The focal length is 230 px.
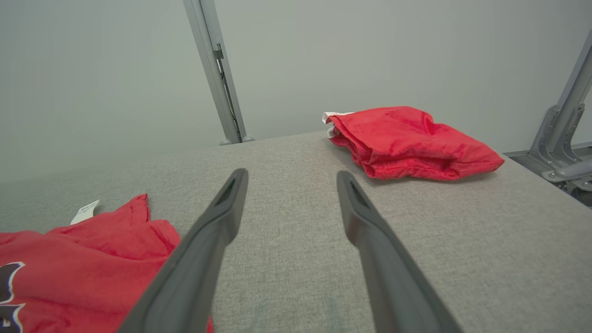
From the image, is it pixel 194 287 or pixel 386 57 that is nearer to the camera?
pixel 194 287

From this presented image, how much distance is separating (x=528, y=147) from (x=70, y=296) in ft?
3.791

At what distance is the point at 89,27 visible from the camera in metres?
0.503

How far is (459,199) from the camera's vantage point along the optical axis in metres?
0.219

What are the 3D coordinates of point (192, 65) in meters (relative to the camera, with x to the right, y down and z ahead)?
(-0.261, -0.249, 0.568)

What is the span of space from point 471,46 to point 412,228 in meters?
0.637

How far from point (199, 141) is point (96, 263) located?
0.546 m

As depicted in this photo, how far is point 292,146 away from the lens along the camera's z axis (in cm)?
35.8

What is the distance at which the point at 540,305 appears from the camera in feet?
0.442

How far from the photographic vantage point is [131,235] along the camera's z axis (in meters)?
0.193

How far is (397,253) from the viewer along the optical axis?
0.067 m

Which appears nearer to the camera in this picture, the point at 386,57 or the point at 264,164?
the point at 264,164

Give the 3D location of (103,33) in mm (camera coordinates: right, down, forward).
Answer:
(-455, -308, 514)

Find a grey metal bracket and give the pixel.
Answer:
[559, 139]

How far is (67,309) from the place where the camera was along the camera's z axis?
15.5 centimetres

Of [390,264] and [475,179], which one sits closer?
[390,264]

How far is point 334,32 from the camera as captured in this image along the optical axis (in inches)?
21.55

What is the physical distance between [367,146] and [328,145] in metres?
0.103
